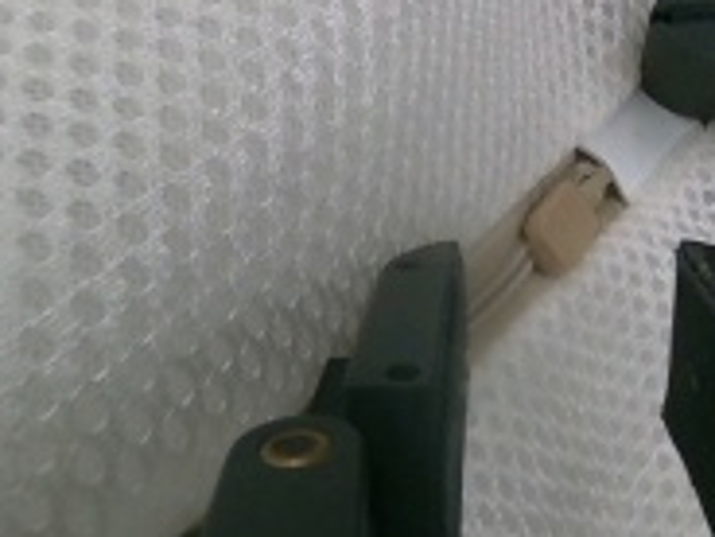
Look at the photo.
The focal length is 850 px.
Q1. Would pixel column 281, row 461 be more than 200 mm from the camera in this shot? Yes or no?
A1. No.

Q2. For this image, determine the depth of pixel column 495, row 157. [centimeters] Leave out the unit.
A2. 12.0

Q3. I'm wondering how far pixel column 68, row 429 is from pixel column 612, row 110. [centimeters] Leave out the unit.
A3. 9.6

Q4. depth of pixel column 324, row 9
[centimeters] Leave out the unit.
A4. 10.0

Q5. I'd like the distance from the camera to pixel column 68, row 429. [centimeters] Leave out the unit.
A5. 7.9

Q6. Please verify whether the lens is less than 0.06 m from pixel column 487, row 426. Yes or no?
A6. No.

